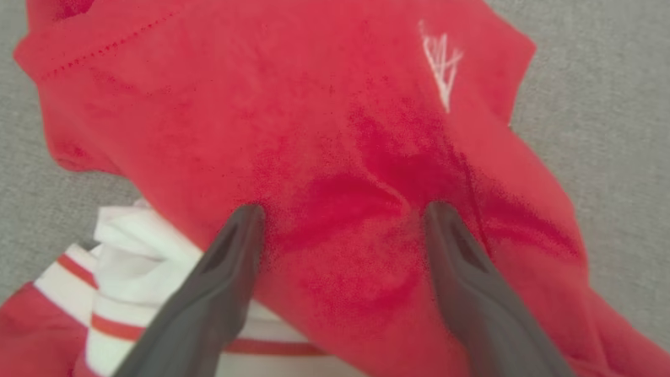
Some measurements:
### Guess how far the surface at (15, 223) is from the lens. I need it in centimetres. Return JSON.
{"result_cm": 16.4}

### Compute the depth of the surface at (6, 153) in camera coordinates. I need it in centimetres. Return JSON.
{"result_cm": 17.4}

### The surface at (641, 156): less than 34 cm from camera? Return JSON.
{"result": true}

